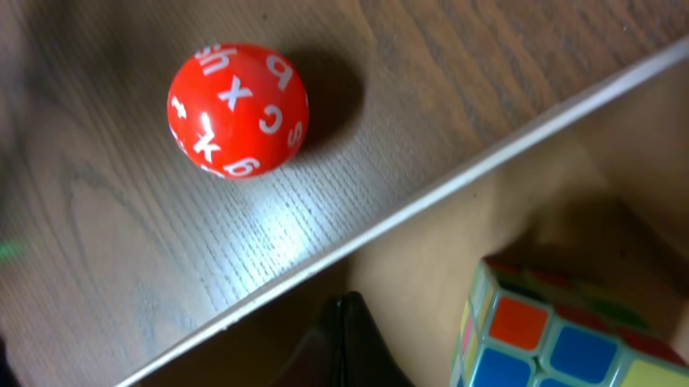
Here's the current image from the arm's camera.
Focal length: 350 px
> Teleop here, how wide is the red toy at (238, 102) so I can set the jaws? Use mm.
60 mm
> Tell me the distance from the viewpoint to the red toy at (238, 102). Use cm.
14 cm
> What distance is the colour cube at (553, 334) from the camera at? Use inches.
4 in
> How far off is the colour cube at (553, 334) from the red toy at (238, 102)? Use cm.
14 cm
